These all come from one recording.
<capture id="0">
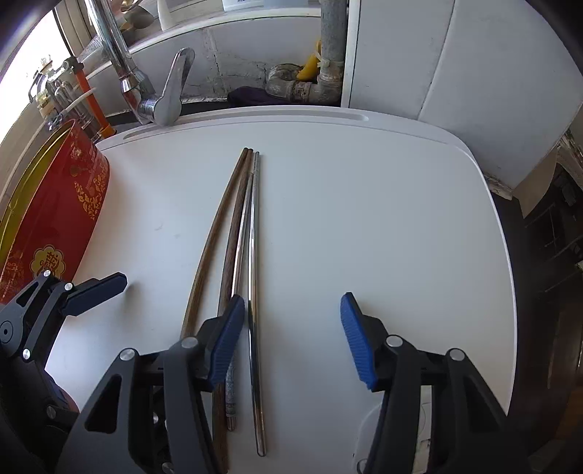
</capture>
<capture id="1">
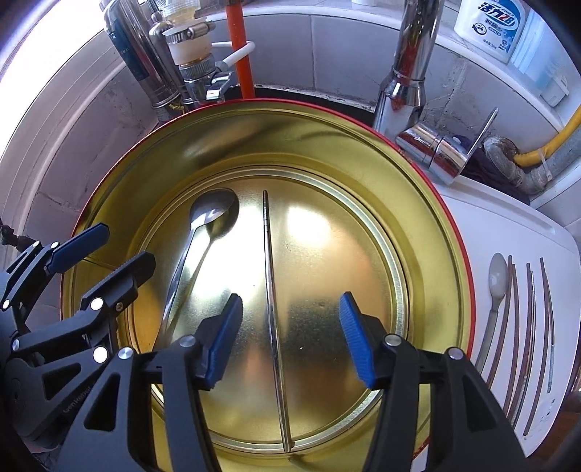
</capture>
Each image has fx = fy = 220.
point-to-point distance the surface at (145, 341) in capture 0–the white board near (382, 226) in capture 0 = 187 mm
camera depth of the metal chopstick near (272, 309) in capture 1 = 162 mm
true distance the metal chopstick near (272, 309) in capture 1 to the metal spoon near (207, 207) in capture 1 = 102 mm
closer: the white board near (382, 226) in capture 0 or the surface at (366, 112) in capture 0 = the white board near (382, 226) in capture 0
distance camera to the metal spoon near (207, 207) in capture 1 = 182 mm
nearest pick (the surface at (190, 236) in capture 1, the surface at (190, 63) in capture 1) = the surface at (190, 63) in capture 1
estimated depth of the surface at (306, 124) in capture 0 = 198 mm
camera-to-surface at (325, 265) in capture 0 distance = 138 mm
